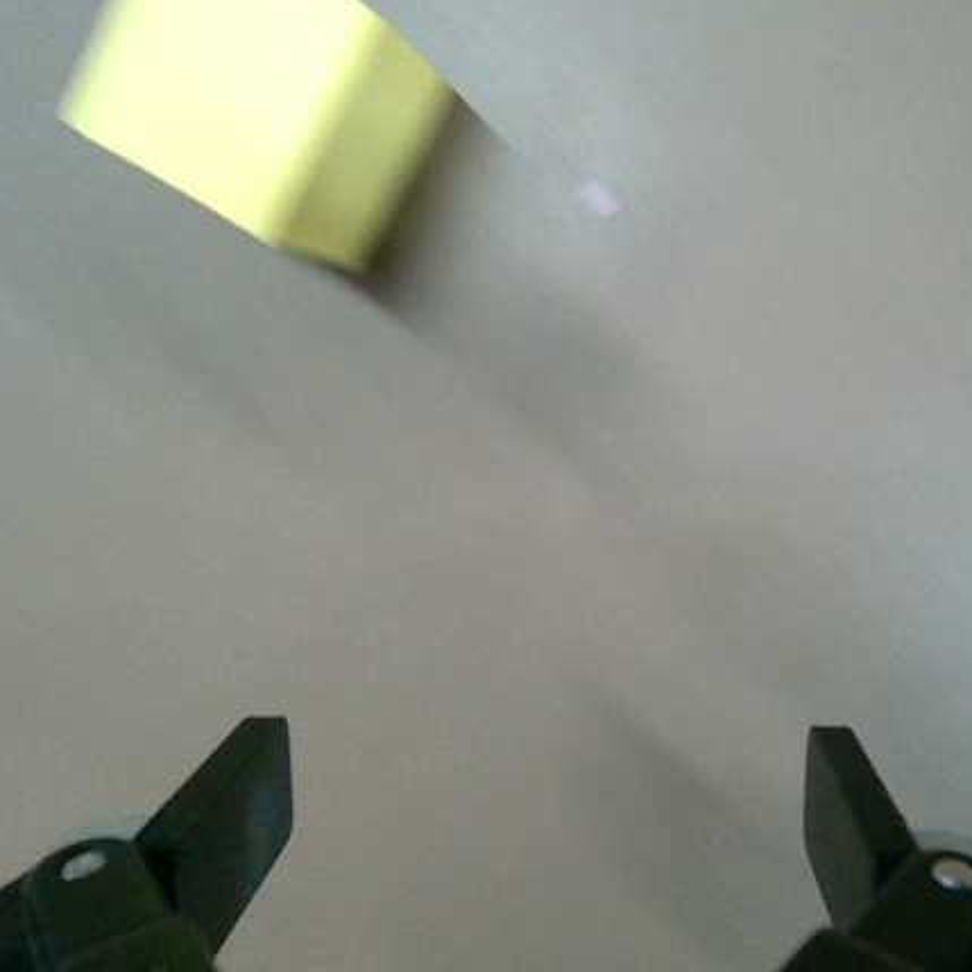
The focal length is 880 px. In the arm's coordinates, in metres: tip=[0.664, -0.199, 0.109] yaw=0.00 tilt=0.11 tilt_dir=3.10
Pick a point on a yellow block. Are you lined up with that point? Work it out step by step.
Yellow block: at (232, 71)
Where the gripper would land: (614, 603)
Offset right in the image ~ -0.086 m
Offset up in the image ~ 0.150 m
Image right, in the arm's axes = (cos(yaw), sin(yaw)) = (cos(0.00), sin(0.00)) = (1.000, 0.000)
Image up, in the arm's axes = (-sin(yaw), cos(yaw)) = (0.000, 1.000)
Move = offset right * image right + offset up * image up = -0.086 * (1.000, 0.000) + 0.150 * (0.000, 1.000) = (-0.086, 0.150) m
Goal = tip + move = (0.664, -0.199) + (-0.086, 0.150) = (0.578, -0.049) m
Length of the move = sqrt((-0.086)**2 + 0.150**2) = 0.173 m
Lined up (within 0.02 m)? 0.173 >= 0.02, so no
